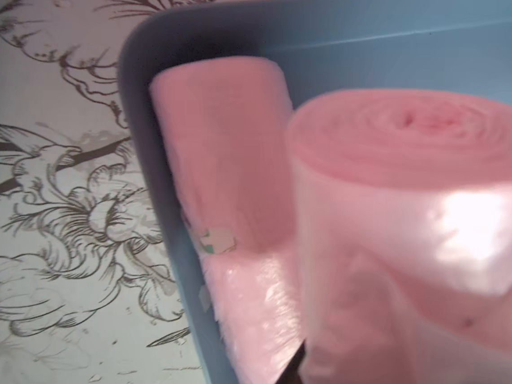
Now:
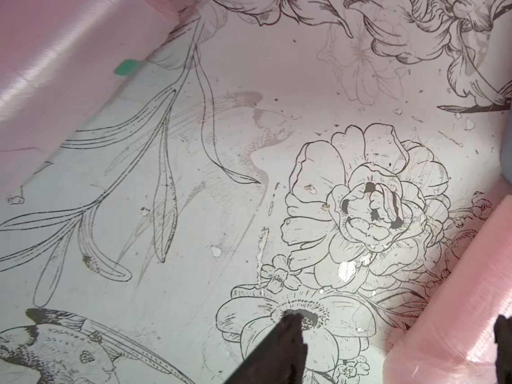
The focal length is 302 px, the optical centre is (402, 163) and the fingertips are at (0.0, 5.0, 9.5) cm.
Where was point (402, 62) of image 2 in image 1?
[69, 325]
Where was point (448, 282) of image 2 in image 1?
out of view
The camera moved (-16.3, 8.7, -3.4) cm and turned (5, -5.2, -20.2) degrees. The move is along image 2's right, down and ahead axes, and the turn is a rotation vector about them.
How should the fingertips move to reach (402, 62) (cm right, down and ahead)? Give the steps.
In image 1: (69, 325)
Lens distortion: small
Without the rotation = (69, 325) rotated by (-5, 5.2, 20.2) degrees = (79, 227)
Disparity in x = 79 - 402 = -323 px
Pixels from centre = 79 - 402 = -323 px
Depth = (focal length * move right - pixels from centre * move ahead) / disparity = (302 * (-16.3) - (-323) * (-3.4)) / (-323) = (-4922.6 - 1098.2) / (-323) = -6020.8 / (-323) = 18.6 cm
Right of the camera ~ 0.0 cm
Down from the camera ~ -5.8 cm
From the fingertips = (right, down, depth) - fingertips = (0.0, -5.8, 18.6) - (0.0, 5.0, 9.5) = (0.0, -10.8, 9.1) cm
Is that point where the fingertips would close? no
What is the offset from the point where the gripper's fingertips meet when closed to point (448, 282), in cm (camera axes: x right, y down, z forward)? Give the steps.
In image 1: out of view, so can't triangulate
Depth ~ 18.7 cm
Right of the camera ~ 2.8 cm
Down from the camera ~ 7.0 cm
From the fingertips = (right, down, depth) - fingertips = (2.8, 7.0, 18.7) - (0.0, 5.0, 9.5) = (2.8, 2.0, 9.2) cm
Is that point where the fingertips would close? no
